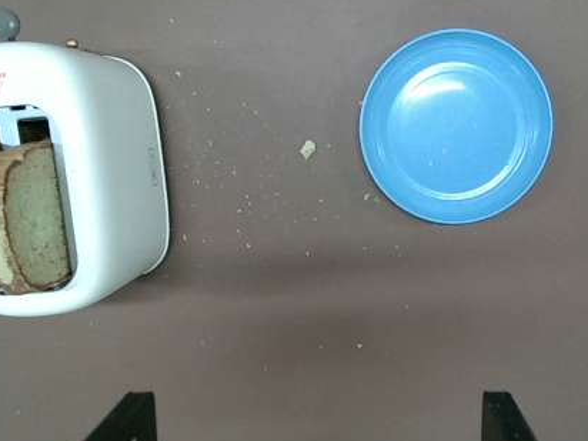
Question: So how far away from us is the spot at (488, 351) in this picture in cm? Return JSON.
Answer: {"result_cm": 61.0}

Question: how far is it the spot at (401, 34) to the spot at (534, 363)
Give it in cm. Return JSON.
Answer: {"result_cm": 39.3}

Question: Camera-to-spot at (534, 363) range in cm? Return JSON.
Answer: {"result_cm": 60.7}

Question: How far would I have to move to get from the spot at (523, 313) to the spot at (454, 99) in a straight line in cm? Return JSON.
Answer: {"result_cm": 25.0}

